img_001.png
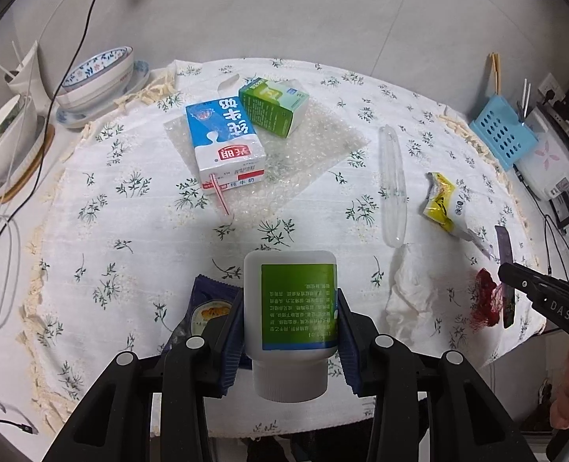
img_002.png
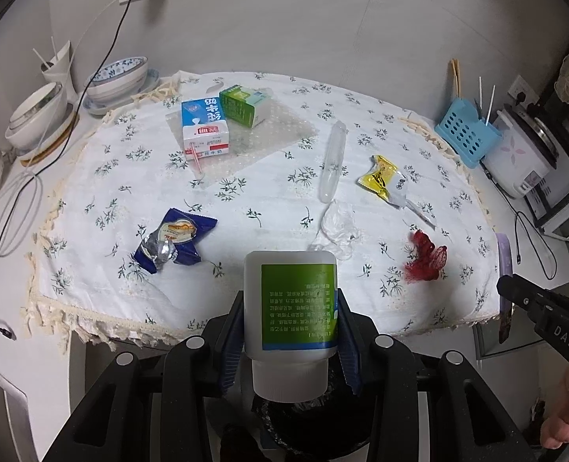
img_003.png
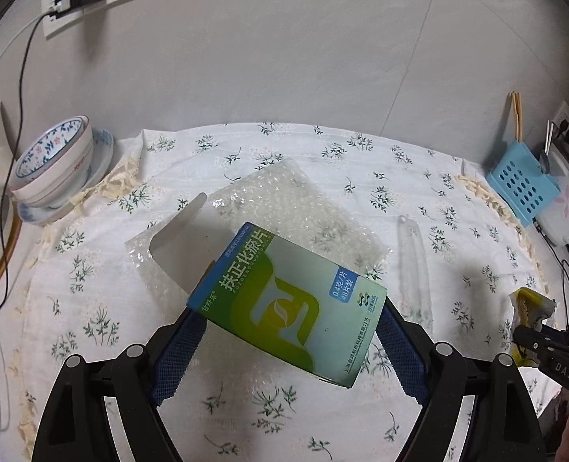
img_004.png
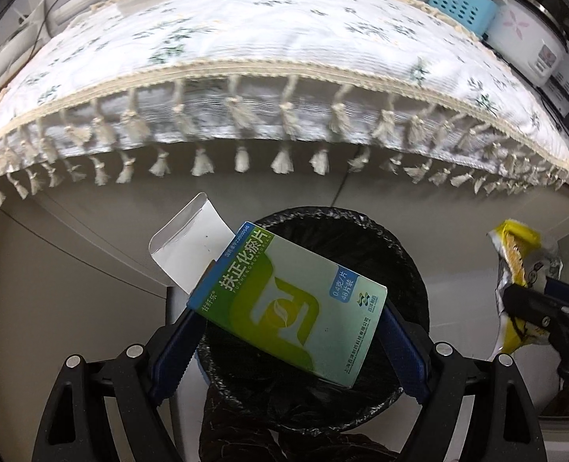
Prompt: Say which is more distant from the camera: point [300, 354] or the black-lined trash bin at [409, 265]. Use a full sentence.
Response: In terms of distance to the camera, between point [300, 354] and the black-lined trash bin at [409, 265] the larger belongs to the black-lined trash bin at [409, 265].

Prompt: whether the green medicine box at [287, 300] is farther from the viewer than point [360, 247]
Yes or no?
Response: No.

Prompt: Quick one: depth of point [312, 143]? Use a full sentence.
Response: From where the picture was taken, point [312, 143] is about 16.5 centimeters away.

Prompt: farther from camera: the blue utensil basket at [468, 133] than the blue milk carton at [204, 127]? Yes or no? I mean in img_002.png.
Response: Yes.

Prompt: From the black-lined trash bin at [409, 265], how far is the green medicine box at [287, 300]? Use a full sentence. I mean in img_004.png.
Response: The green medicine box at [287, 300] lies at a distance from the black-lined trash bin at [409, 265] of about 24.5 centimeters.

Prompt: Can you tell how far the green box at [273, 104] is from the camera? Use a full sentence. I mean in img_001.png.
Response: The depth at the green box at [273, 104] is 24.8 centimeters.

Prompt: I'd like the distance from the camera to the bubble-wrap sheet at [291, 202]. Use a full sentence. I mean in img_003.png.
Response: The camera is separated from the bubble-wrap sheet at [291, 202] by 27.6 centimeters.

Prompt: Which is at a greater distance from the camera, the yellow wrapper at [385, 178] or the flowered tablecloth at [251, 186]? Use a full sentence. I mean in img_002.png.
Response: Comparing the yellow wrapper at [385, 178] with the flowered tablecloth at [251, 186], the object at greater depth is the yellow wrapper.

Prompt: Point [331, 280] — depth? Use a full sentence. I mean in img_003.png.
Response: Relative to the camera, point [331, 280] sits at a depth of 9.9 centimeters.

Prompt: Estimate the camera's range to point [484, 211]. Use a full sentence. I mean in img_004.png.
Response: Relative to the camera, point [484, 211] sits at a depth of 29.9 centimeters.

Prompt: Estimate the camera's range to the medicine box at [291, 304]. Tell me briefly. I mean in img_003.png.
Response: The medicine box at [291, 304] sits 9.2 centimeters from the camera.

